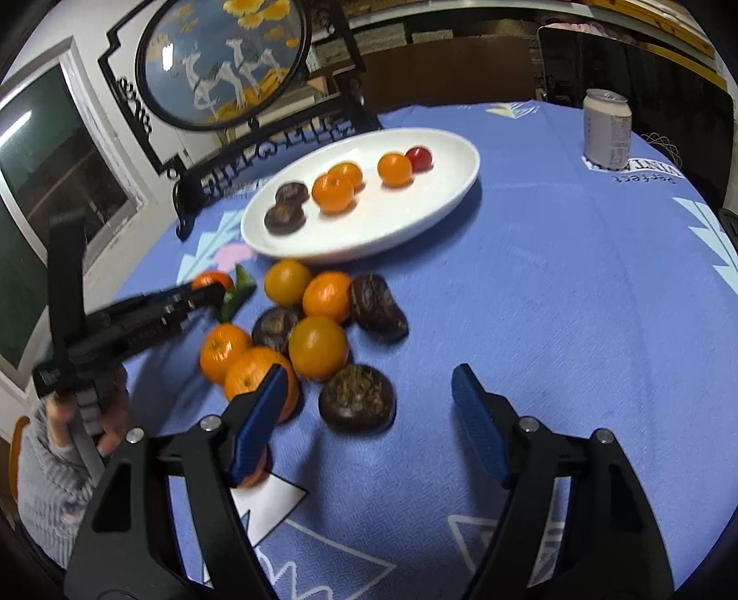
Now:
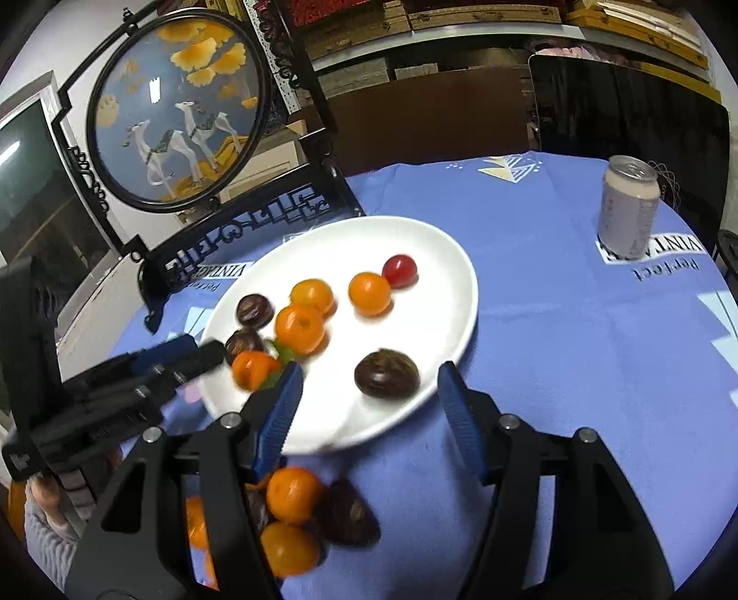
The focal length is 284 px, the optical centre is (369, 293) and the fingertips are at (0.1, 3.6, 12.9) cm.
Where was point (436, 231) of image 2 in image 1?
[448, 136]
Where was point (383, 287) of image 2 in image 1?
[405, 163]
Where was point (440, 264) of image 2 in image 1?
[451, 154]
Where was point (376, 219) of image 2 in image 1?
[397, 132]
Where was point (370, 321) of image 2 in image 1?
[393, 191]
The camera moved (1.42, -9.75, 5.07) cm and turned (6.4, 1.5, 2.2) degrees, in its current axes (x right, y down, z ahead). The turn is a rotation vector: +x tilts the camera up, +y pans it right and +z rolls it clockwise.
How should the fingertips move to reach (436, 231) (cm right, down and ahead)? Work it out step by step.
Same point in image 1: (448, 136)
Lens distortion: too large to triangulate
Depth by eye ≈ 25.4 cm
Right of the camera ≈ 6.2 cm
Down from the camera ≈ -5.7 cm
From the fingertips = (right, down, depth) − fingertips = (6.2, -5.7, 25.4) − (0.1, 3.6, 12.9) = (6.1, -9.3, 12.5) cm
Is that point where the fingertips would close? no
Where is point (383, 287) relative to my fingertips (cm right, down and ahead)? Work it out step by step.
Same point in image 1: (405, 163)
Lens distortion: too large to triangulate
Depth by eye ≈ 22.5 cm
Right of the camera = (x − centre x) × depth ÷ focal length = (383 − 369) × 22.5 ÷ 284 = 1.1 cm
Down from the camera = (y − centre y) × depth ÷ focal length = (287 − 293) × 22.5 ÷ 284 = -0.5 cm
From the fingertips = (right, down, depth) − fingertips = (1.1, -0.5, 22.5) − (0.1, 3.6, 12.9) = (1.0, -4.1, 9.6) cm
Is that point where the fingertips would close? no
